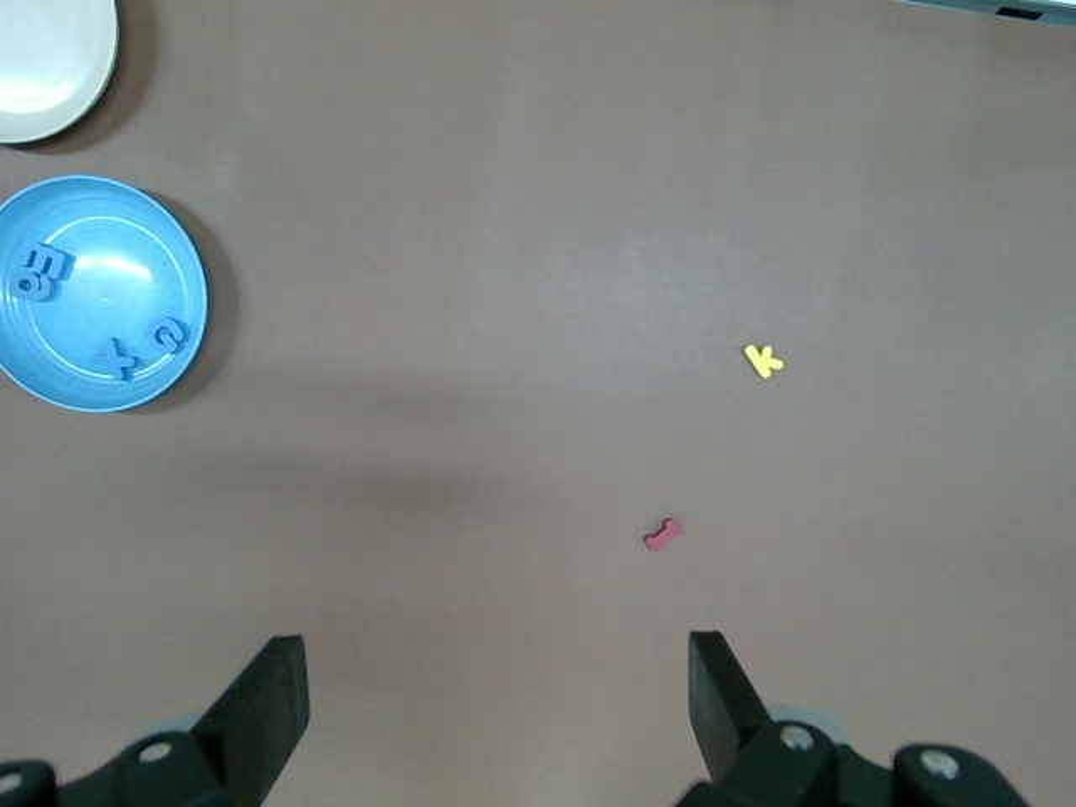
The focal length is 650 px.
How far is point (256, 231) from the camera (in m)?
0.571
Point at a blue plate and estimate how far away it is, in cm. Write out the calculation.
Position in the image: (103, 278)
Edges: (104, 179), (104, 411)
Span in the image = 411 - 179 = 232 px
Physical span ≈ 19.6 cm
Distance = focal length * physical span / span in the image = 650 * 19.6 / 232 = 54.9 cm
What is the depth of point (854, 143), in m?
0.572
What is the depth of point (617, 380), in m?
0.590
